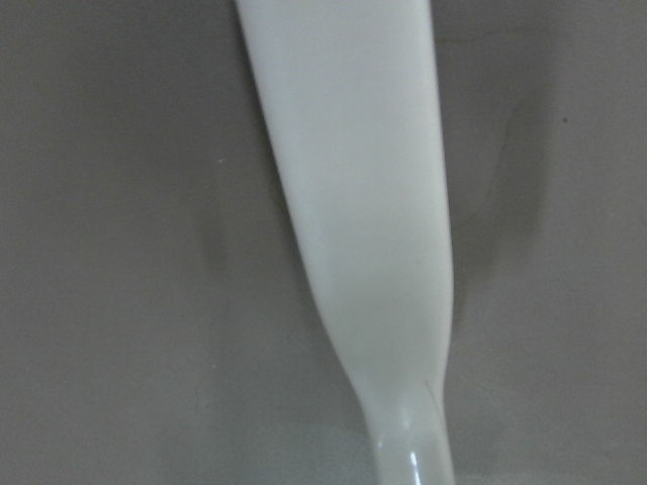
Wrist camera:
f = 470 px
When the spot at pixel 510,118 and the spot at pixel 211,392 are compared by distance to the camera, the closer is the spot at pixel 510,118.
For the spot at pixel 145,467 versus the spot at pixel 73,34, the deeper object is the spot at pixel 145,467.
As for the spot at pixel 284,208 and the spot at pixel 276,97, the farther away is the spot at pixel 284,208.
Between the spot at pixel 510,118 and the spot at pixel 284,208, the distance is 3.3 in.
